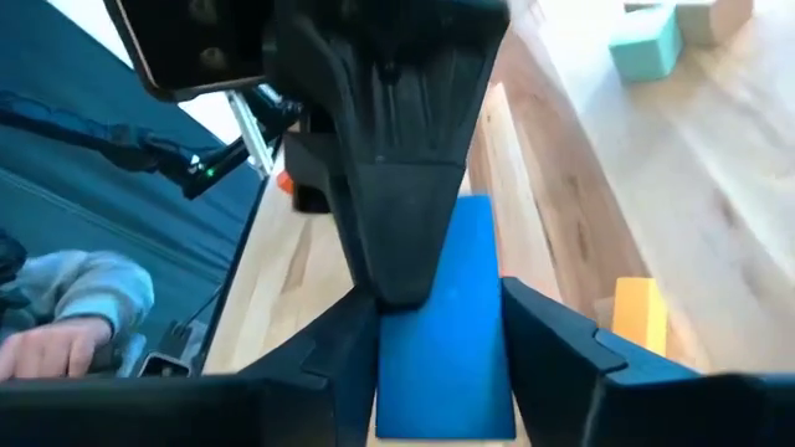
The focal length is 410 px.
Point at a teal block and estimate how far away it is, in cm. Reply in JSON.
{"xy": [647, 37], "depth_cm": 23.7}
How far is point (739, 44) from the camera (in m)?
0.23
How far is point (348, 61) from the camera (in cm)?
9.7
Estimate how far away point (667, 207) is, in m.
0.21
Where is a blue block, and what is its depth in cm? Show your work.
Location: (442, 397)
Edges: (383, 317), (501, 317)
Size in pixels = 501 - 383 = 118 px
Physical size ≈ 2.7 cm
Distance = focal length · physical size / size in pixels = 410 · 2.7 / 118 = 9.4 cm
